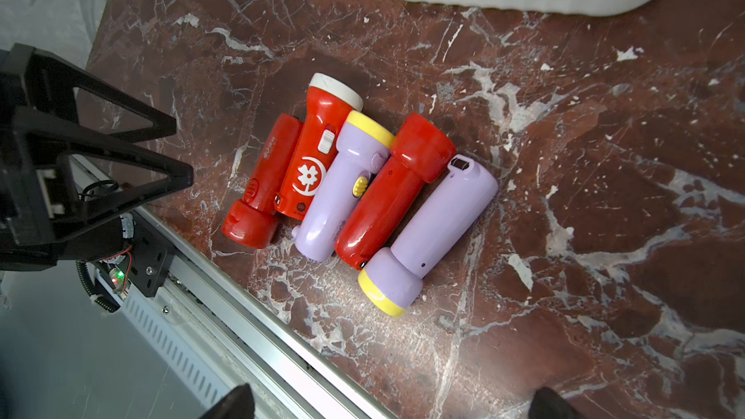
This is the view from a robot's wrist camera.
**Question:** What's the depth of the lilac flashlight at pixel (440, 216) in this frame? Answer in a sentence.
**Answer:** The distance from the camera to the lilac flashlight at pixel (440, 216) is 7.9 in.

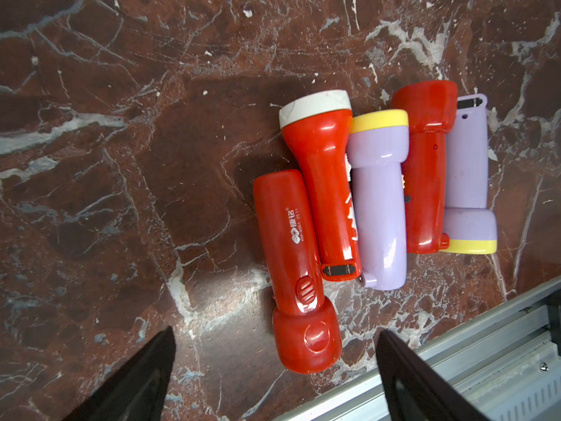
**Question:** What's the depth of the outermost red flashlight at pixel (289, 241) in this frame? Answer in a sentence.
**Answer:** The distance from the camera to the outermost red flashlight is 5.8 in.

